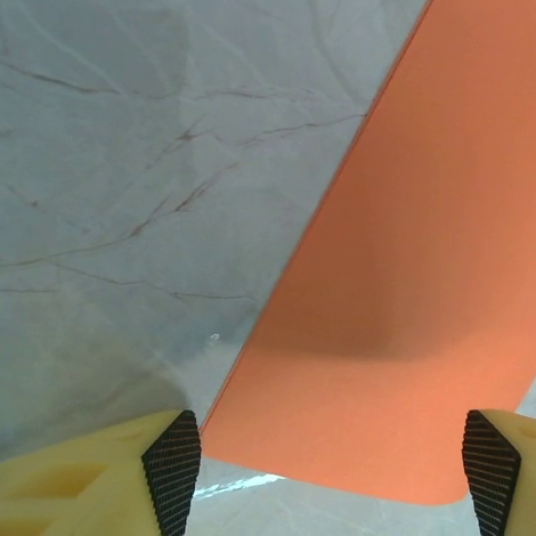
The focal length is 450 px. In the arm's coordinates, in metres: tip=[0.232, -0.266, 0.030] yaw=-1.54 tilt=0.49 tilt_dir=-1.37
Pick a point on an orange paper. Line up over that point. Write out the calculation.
Orange paper: at (527, 116)
Where the gripper would land: (300, 394)
Offset right in the image ≈ 0.060 m
Offset up in the image ≈ 0.060 m
Image right, in the arm's axes = (cos(yaw), sin(yaw)) = (cos(-1.54), sin(-1.54)) = (0.031, -1.000)
Image up, in the arm's axes = (-sin(yaw), cos(yaw)) = (1.000, 0.031)
Move = offset right × image right + offset up × image up = 0.060 × (0.031, -1.000) + 0.060 × (1.000, 0.031) = (0.062, -0.058) m
New position = tip + move = (0.232, -0.266) + (0.062, -0.058) = (0.294, -0.324) m
Length of the move = √(0.062² + (-0.058)²) = 0.085 m
Lined up already (within 0.02 m)? 0.085 ≥ 0.02, so no
